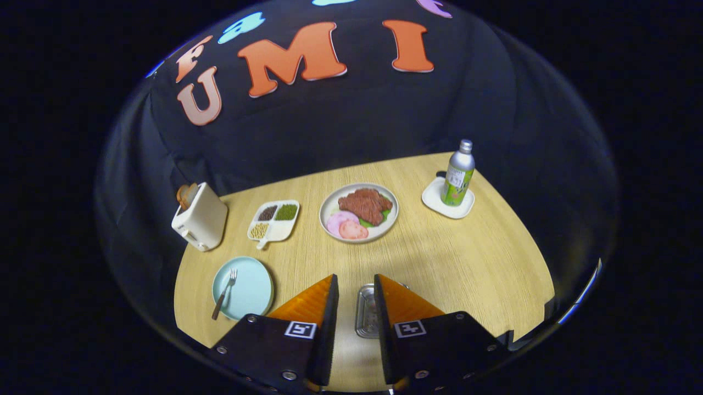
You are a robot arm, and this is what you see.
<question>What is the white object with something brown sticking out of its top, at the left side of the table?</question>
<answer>A toaster with bread</answer>
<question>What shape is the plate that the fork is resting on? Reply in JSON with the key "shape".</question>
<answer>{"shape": "round"}</answer>
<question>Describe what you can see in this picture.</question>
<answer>Your two gripper fingers reach over a light wooden table set with plates, food, a toaster and a bottle, in front of a dark cloth backdrop with colourful letters on it.</answer>
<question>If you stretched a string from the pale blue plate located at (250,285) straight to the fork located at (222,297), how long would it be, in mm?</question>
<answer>roughly 100 mm</answer>
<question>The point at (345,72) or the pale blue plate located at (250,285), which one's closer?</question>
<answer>the pale blue plate located at (250,285)</answer>
